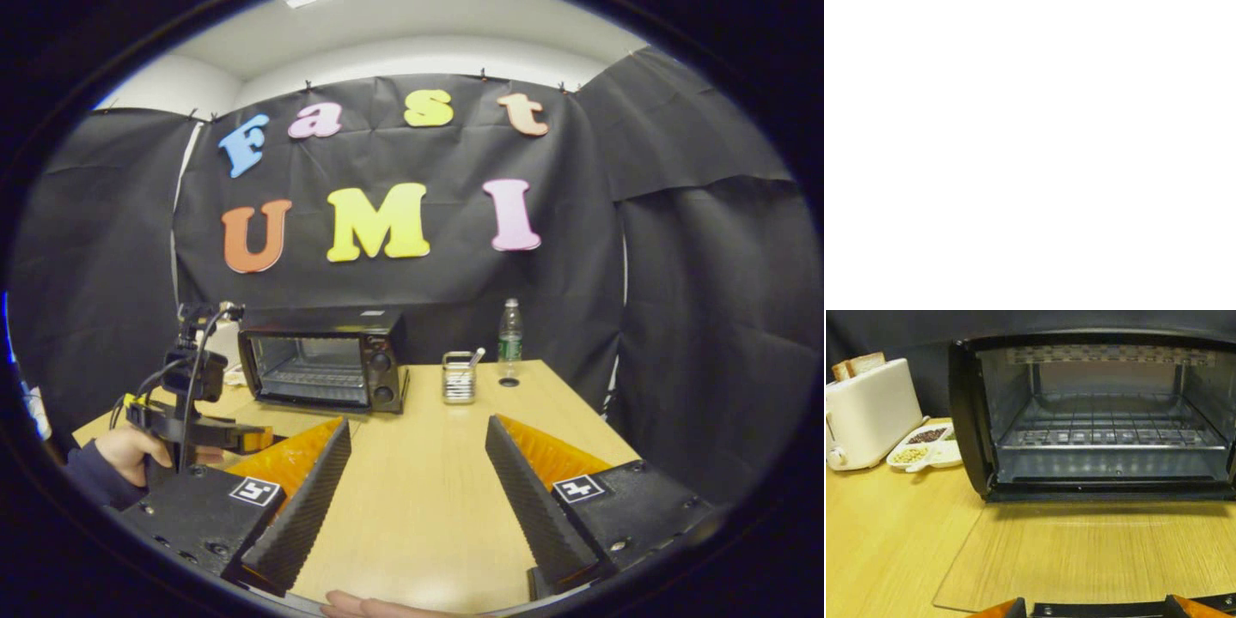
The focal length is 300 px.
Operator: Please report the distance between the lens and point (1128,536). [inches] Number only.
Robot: 9.7
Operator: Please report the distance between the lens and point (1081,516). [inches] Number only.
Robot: 11.1
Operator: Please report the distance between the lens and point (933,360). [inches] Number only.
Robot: 24.2
